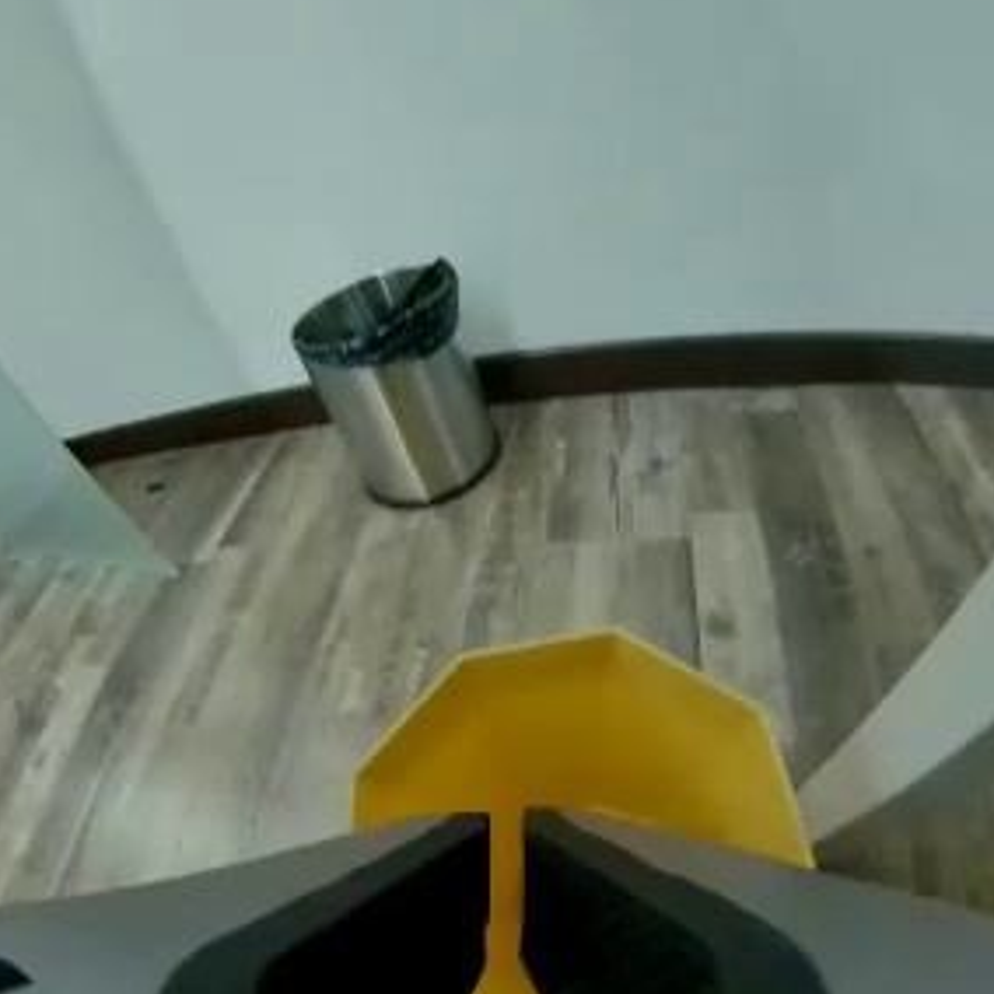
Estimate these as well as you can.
> Report the depth value at the silver bin.
The depth is 26.1 in.
> Width across the silver bin, please.
Approximately 8.3 in.
